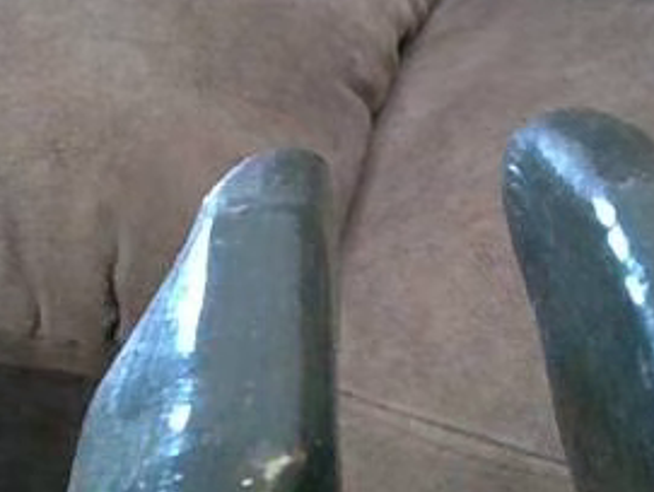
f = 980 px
How far does point <529, 141> lie from the point of view of this shot?
Point <529, 141> sits about 93 millimeters away.

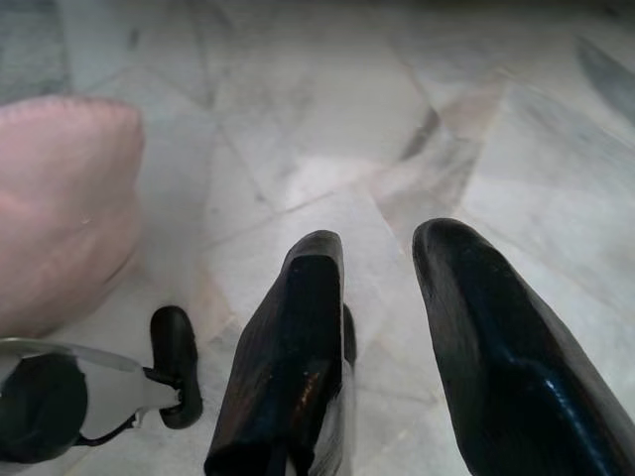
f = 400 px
How far does the pink pillow at <60, 199> lie from the point of view of this shot?
The pink pillow at <60, 199> sits about 330 millimeters away.

